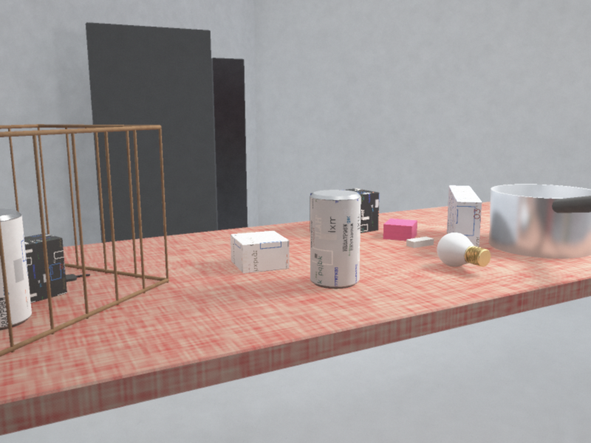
Let me check the distance from the bulb at (461,251) to the block at (400,229).
8.0 inches
Give an estimate of the distance between the spot at (63,272) and the box at (259,252).
10.3 inches
The box at (259,252) — depth?
31.4 inches
